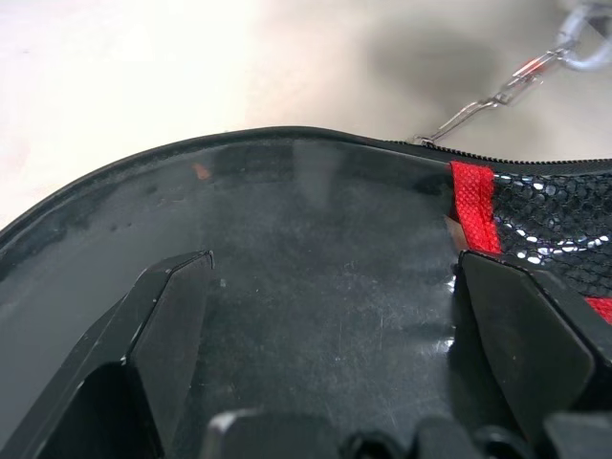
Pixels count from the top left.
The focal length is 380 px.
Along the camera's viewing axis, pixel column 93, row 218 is 4.6 in out.
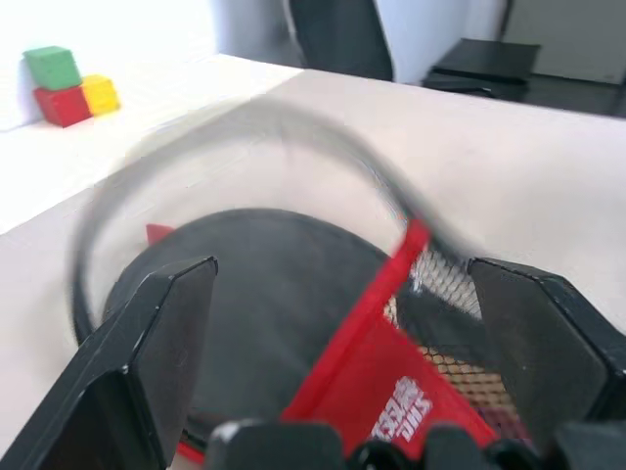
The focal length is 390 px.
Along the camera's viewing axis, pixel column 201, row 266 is 3.6 in out.
